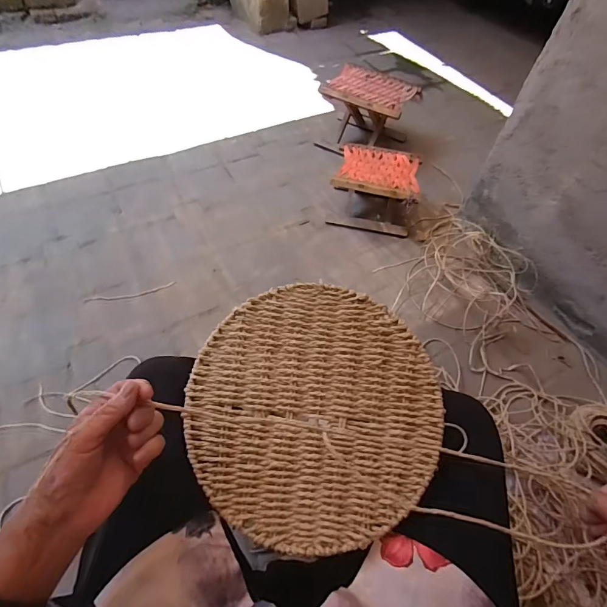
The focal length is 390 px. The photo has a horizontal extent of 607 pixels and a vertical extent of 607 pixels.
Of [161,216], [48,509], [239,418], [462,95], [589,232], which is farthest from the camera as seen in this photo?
[462,95]

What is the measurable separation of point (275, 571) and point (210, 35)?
2598mm

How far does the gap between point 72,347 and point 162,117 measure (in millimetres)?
1334

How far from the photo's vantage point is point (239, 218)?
134.1 centimetres

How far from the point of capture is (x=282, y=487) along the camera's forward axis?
0.408 meters

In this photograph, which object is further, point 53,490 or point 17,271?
point 17,271

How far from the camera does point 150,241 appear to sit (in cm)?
125.6

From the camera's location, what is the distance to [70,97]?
1.859 m

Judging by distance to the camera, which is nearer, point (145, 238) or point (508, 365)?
point (508, 365)

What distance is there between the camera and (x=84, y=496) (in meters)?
0.305

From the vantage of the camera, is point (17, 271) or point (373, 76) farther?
point (373, 76)

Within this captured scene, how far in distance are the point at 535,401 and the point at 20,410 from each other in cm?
129.2

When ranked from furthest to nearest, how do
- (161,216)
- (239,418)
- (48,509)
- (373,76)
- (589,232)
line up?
(373,76) > (161,216) > (589,232) > (239,418) > (48,509)

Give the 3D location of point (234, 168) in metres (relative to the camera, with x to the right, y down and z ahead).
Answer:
(-0.269, -0.528, 1.506)

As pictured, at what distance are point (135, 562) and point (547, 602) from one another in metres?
0.801

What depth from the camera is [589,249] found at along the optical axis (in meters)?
1.056

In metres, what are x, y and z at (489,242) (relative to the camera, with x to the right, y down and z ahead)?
(0.622, -0.203, 1.293)

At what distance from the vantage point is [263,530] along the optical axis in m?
0.396

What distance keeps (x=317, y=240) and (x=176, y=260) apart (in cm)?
47.3

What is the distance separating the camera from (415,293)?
4.022 feet

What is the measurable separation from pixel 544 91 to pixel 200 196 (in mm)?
1097

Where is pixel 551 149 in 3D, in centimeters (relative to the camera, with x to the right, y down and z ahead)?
(66.8, -41.4, 104.1)

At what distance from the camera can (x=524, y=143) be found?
1.091 m
